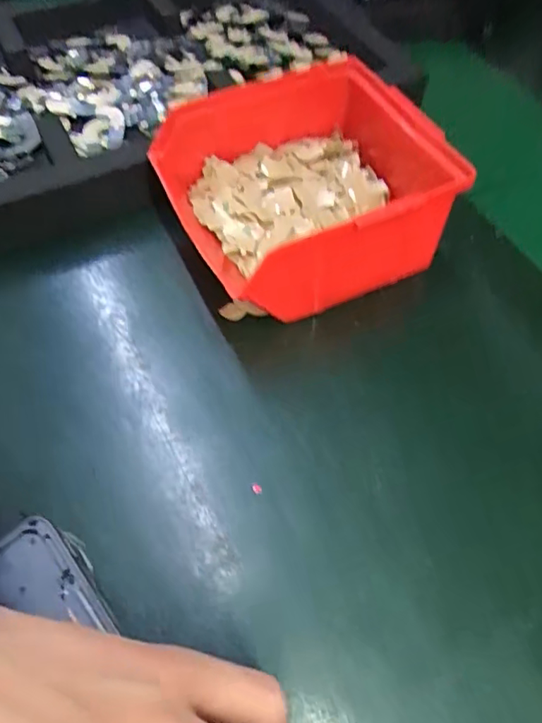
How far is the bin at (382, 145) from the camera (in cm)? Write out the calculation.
Opposite edges: (187, 235), (442, 130)
Real size: about 15.4 cm
Size in pixels = sqrt((442 - 187)^2 + (235 - 130)^2) = 276 px
Focal length: about 550 px
Depth = focal length * real size / size in pixels = 550 * 15.4 / 276 = 30.7 cm
